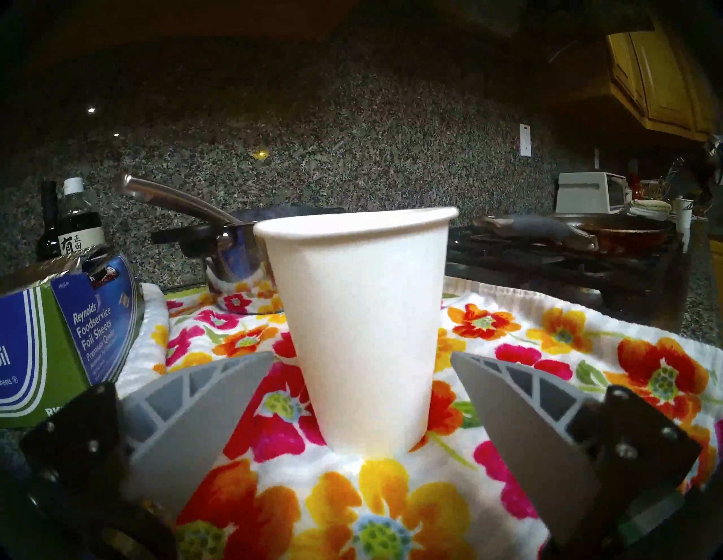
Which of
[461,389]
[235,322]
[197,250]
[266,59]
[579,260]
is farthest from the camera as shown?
[266,59]

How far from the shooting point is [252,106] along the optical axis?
1.560 ft

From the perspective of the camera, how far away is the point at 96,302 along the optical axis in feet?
0.569

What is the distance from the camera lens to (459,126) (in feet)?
2.404

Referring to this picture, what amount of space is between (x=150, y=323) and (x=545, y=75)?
1.383m

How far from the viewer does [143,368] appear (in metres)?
0.173

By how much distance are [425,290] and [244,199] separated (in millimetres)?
499

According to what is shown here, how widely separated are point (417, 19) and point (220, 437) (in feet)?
2.988

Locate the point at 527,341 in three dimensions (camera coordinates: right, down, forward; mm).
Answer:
(128, 48, 200)

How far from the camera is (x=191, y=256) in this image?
25.6 cm

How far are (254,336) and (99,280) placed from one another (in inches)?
5.41

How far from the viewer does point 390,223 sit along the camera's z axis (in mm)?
79

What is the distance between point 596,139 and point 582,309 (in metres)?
1.704

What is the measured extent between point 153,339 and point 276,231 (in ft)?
0.701

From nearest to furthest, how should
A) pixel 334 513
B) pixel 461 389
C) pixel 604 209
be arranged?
pixel 334 513 < pixel 461 389 < pixel 604 209

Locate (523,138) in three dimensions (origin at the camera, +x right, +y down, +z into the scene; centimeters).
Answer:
(57.7, -49.7, 89.1)

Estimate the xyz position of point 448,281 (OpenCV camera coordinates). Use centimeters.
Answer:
(10.8, 0.3, 33.2)

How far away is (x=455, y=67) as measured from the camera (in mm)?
690

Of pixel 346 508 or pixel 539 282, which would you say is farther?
pixel 539 282

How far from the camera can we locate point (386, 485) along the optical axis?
10.4 cm

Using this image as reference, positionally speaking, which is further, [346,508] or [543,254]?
[543,254]

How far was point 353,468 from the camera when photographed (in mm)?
111

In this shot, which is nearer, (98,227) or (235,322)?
(235,322)
